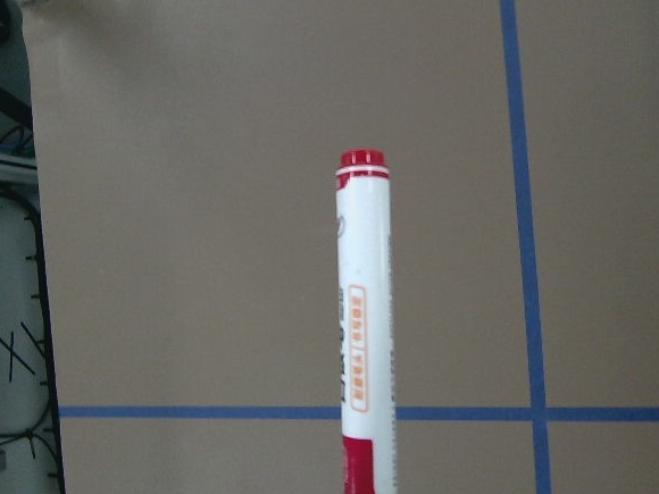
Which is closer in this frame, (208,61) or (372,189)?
(372,189)

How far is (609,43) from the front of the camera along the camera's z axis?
1.157 feet

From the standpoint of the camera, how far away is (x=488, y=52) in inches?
14.61

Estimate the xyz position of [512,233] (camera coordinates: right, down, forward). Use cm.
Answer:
(12.9, -1.0, 36.9)

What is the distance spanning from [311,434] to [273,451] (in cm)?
3.5

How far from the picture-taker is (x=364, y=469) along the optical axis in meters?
0.13

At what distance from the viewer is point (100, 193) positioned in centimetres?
44.5

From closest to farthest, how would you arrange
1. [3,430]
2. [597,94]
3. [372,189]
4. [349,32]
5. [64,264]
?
[372,189]
[597,94]
[349,32]
[64,264]
[3,430]

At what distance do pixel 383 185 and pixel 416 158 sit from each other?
257 mm

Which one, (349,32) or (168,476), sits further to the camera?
(168,476)

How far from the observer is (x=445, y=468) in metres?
0.38

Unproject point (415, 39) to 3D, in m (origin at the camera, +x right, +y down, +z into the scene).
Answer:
(0.062, -0.150, 0.383)

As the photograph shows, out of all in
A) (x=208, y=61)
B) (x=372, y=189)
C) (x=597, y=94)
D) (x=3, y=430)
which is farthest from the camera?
(x=3, y=430)

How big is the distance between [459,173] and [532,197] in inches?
2.06

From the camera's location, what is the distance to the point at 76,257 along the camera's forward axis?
451mm

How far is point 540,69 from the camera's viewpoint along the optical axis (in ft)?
1.19

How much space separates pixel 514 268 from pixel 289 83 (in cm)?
21.6

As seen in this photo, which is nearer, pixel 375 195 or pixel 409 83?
pixel 375 195

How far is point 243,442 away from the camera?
1.375 ft

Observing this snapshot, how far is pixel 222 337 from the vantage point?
0.42 m

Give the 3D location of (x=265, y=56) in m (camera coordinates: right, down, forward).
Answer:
(-0.049, -0.147, 0.410)

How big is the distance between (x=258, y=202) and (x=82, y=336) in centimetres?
19.5

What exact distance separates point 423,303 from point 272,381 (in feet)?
0.44
